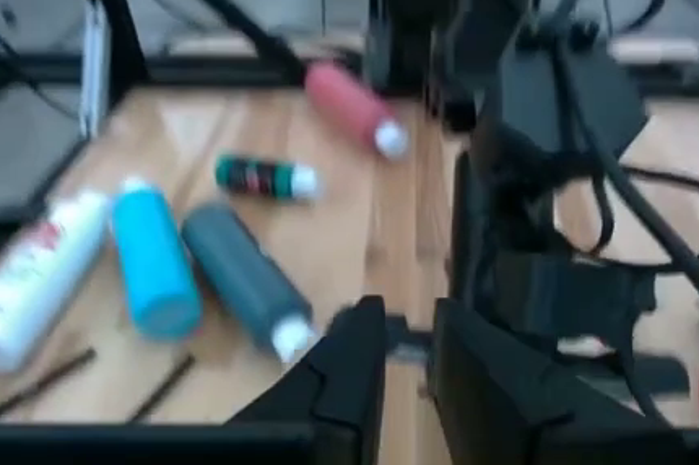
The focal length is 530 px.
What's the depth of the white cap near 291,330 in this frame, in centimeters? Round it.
36 centimeters.
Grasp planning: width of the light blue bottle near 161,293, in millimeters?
46 millimeters.
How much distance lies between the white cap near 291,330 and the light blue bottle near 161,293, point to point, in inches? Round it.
4 inches.
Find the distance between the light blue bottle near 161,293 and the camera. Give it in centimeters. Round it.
37 centimeters.
